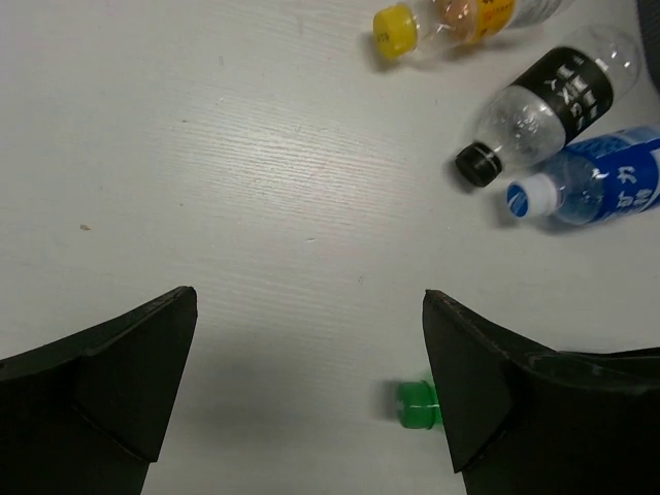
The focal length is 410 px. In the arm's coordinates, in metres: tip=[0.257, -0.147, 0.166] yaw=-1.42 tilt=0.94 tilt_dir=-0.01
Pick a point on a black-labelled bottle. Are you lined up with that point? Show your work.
Black-labelled bottle: at (575, 83)
Spot straight below the gripper: (273, 282)
Offset right in the picture ≈ 0.196 m
Offset up in the picture ≈ 0.135 m
Picture right, in the arm's axes = (cos(yaw), sin(yaw)) = (cos(-1.42), sin(-1.42)) = (0.150, -0.989)
Picture up, in the arm's axes = (-sin(yaw), cos(yaw)) = (0.989, 0.150)
Move = offset right × picture right + offset up × picture up = 0.196 × (0.150, -0.989) + 0.135 × (0.989, 0.150) = (0.163, -0.174) m
New position = tip + move = (0.257, -0.147) + (0.163, -0.174) = (0.420, -0.321) m
Length of the move = √(0.163² + (-0.174)²) = 0.238 m
Lined up (within 0.02 m)? 0.238 ≥ 0.02, so no
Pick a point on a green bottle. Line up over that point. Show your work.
Green bottle: at (418, 407)
Spot straight below the gripper: (273, 282)
Offset right in the picture ≈ 0.095 m
Offset up in the picture ≈ -0.084 m
Picture right, in the arm's axes = (cos(yaw), sin(yaw)) = (cos(-1.42), sin(-1.42)) = (0.150, -0.989)
Picture up, in the arm's axes = (-sin(yaw), cos(yaw)) = (0.989, 0.150)
Move = offset right × picture right + offset up × picture up = 0.095 × (0.150, -0.989) + (-0.084) × (0.989, 0.150) = (-0.069, -0.107) m
New position = tip + move = (0.257, -0.147) + (-0.069, -0.107) = (0.188, -0.254) m
Length of the move = √((-0.069)² + (-0.107)²) = 0.127 m
Already lined up (within 0.02 m)? 0.127 ≥ 0.02, so no
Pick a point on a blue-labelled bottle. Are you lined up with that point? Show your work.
Blue-labelled bottle: at (603, 177)
Spot straight below the gripper: (273, 282)
Offset right in the picture ≈ 0.218 m
Offset up in the picture ≈ 0.072 m
Picture right, in the arm's axes = (cos(yaw), sin(yaw)) = (cos(-1.42), sin(-1.42)) = (0.150, -0.989)
Picture up, in the arm's axes = (-sin(yaw), cos(yaw)) = (0.989, 0.150)
Move = offset right × picture right + offset up × picture up = 0.218 × (0.150, -0.989) + 0.072 × (0.989, 0.150) = (0.104, -0.205) m
New position = tip + move = (0.257, -0.147) + (0.104, -0.205) = (0.361, -0.352) m
Length of the move = √(0.104² + (-0.205)²) = 0.230 m
Lined up (within 0.02 m)? 0.230 ≥ 0.02, so no
